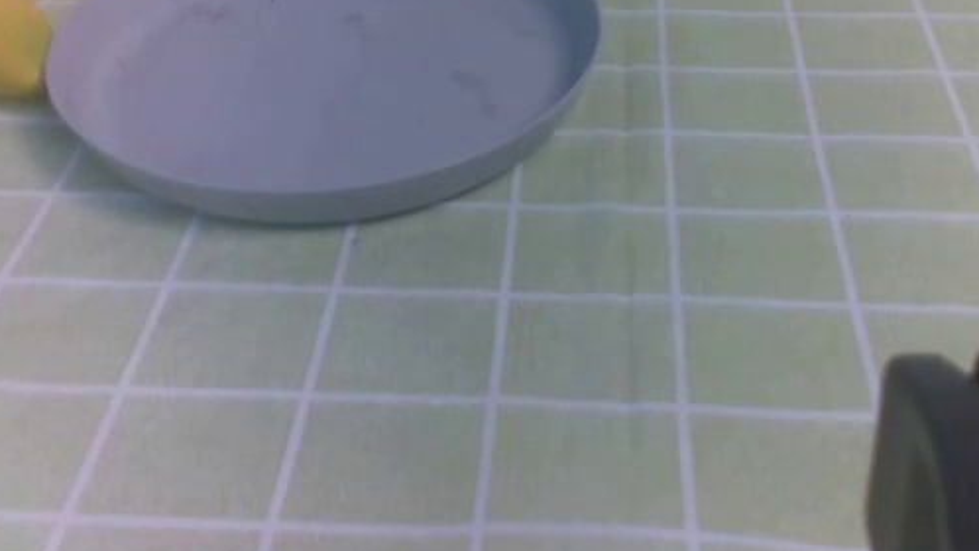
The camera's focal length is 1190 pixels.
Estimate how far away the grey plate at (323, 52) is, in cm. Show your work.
True size ≈ 18.5 cm
Edges: (46, 65), (590, 65)
Size in the image = 590 − 46 = 544 px
Distance from the camera = focal length × true size / size in the image = 1190 × 18.5 / 544 = 40.5 cm
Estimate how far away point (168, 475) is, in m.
0.296
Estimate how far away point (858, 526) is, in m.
0.282
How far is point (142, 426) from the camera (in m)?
0.307
